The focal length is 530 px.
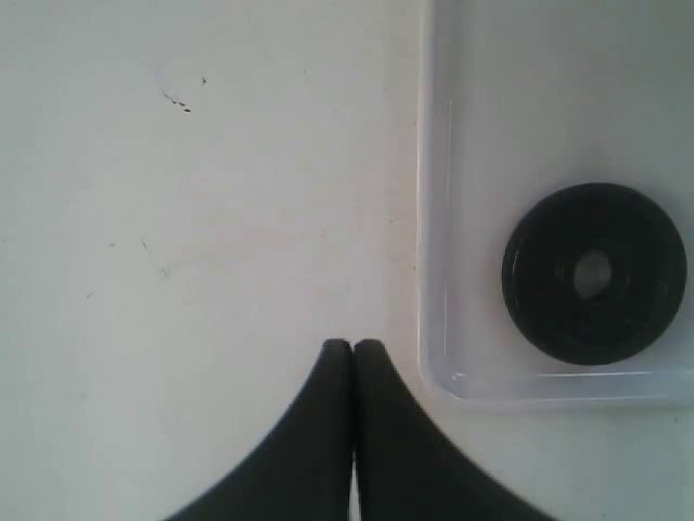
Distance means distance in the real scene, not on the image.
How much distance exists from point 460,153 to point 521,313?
0.279 ft

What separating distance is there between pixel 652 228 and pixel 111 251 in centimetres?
26.3

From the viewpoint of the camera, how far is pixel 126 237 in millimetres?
259

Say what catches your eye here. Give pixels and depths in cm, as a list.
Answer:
- black plate [595,272]: 26.8 cm
- white tray [435,217]: 27.2 cm

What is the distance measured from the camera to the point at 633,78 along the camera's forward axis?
0.272 m

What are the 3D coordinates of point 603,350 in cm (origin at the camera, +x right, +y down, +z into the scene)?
(12.8, 5.6, 26.6)

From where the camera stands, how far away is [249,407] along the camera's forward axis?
0.267m

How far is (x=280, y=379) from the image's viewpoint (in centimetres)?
26.8

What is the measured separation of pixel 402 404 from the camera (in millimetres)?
88

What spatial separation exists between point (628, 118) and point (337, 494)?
0.880 feet

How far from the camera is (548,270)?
26.3cm

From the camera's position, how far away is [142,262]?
0.260m

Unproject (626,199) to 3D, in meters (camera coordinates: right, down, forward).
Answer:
(0.138, -0.018, 0.264)

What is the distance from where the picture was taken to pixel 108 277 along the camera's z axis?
0.847 ft
